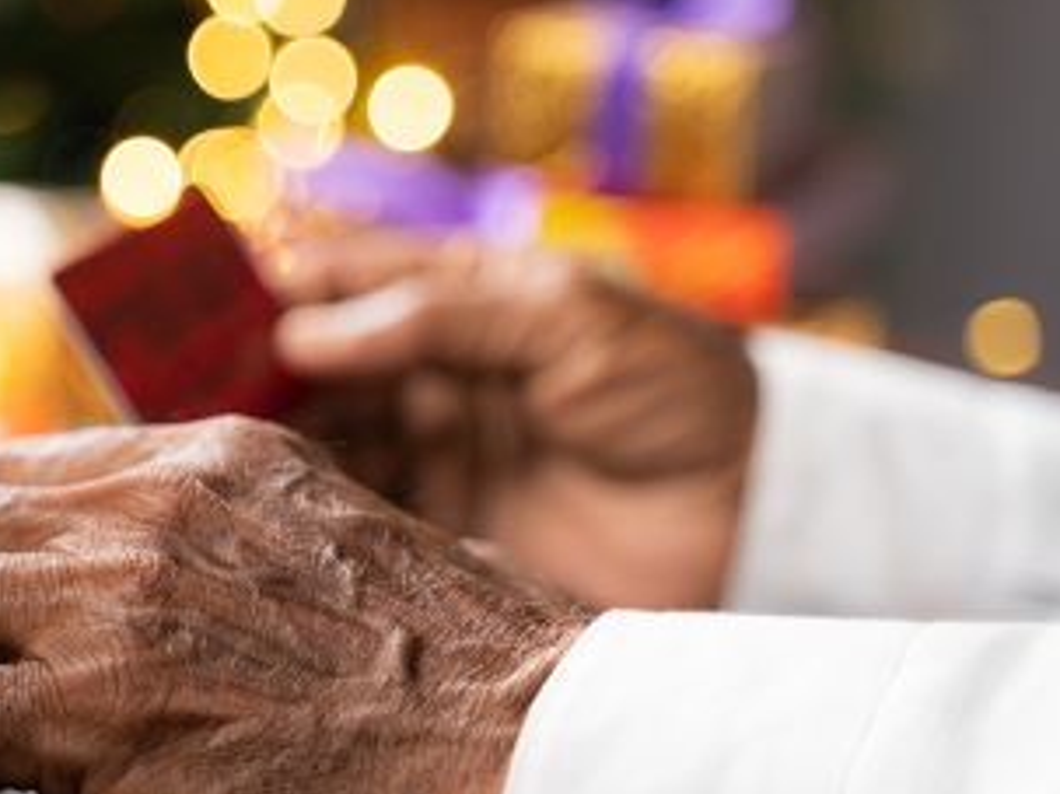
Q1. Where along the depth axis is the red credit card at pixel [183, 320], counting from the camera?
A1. 69 cm

